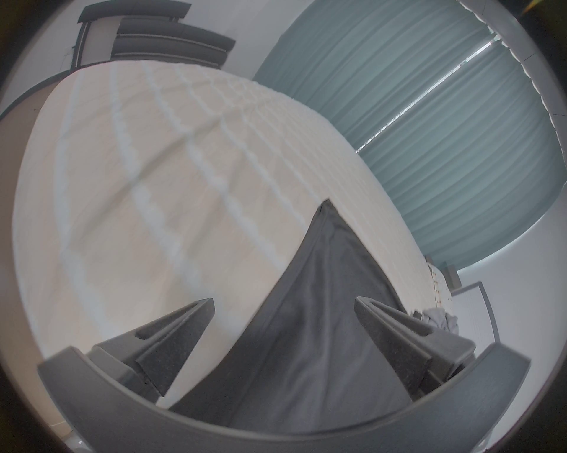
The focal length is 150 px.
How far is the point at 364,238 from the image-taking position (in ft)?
1.059

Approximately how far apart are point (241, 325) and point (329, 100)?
71.35 inches

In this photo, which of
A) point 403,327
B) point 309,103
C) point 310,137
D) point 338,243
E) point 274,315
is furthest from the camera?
point 309,103

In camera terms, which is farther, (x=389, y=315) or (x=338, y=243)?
(x=338, y=243)

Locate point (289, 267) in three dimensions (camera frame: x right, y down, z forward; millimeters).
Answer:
(7, 45, 162)

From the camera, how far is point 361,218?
37.2 centimetres

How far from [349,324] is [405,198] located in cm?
154.1

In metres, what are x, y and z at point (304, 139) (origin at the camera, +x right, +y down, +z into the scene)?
(0.063, -0.253, 0.407)

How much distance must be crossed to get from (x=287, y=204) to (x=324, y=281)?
11.5 cm

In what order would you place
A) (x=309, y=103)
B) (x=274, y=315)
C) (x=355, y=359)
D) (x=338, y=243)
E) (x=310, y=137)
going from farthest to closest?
(x=309, y=103), (x=310, y=137), (x=338, y=243), (x=355, y=359), (x=274, y=315)

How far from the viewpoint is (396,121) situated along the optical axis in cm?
97.6

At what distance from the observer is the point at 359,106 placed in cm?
110.6

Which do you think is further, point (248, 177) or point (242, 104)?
point (242, 104)

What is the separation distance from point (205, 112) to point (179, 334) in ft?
0.965

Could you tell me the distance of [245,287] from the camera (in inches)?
5.02

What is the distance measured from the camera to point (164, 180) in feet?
0.398

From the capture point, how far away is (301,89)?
1.312m

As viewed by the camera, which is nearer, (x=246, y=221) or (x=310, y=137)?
(x=246, y=221)

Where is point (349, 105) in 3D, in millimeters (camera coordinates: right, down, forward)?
(632, -1149, 1149)

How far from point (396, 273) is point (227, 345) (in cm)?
46.5

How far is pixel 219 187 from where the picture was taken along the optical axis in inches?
6.21

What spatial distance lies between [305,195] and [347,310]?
187mm

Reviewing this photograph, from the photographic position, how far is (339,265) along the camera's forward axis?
210 mm
